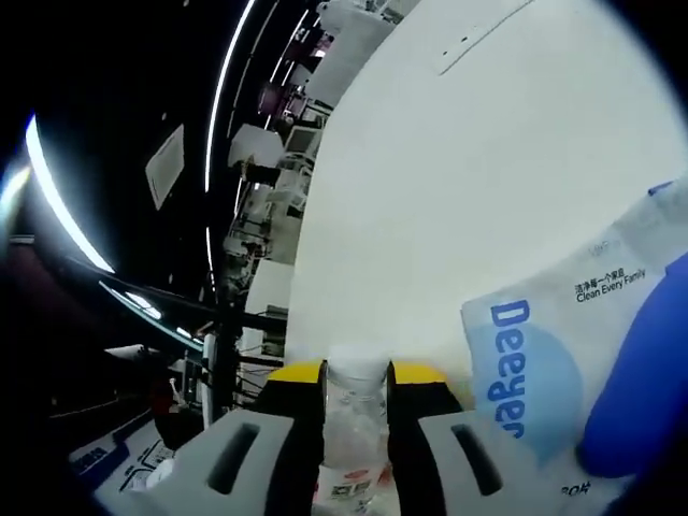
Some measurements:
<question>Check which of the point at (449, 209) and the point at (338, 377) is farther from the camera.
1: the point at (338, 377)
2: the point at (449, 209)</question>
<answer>2: the point at (449, 209)</answer>
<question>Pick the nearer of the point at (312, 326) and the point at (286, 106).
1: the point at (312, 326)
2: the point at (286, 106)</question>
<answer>1: the point at (312, 326)</answer>
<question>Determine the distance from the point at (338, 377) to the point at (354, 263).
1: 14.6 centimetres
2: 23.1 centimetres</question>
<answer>1: 14.6 centimetres</answer>
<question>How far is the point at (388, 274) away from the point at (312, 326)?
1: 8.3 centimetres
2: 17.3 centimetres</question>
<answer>2: 17.3 centimetres</answer>
